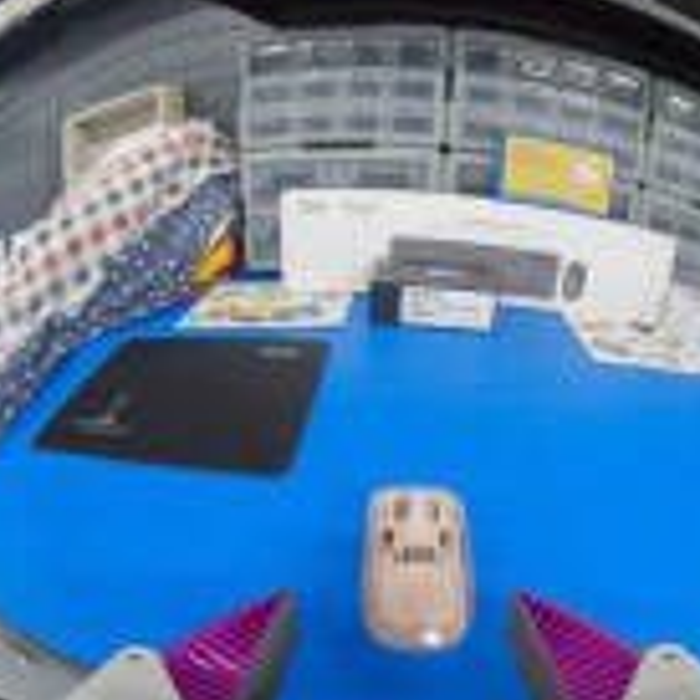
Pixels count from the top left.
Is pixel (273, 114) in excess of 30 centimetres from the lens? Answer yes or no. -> yes
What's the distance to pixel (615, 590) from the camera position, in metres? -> The depth is 0.196 metres.
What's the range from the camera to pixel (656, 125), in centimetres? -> About 46.8 centimetres.
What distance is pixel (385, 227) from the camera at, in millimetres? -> It's about 560 millimetres away.
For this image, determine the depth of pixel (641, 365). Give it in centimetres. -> Approximately 44.2 centimetres.
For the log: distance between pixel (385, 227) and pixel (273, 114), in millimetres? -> Approximately 244 millimetres.
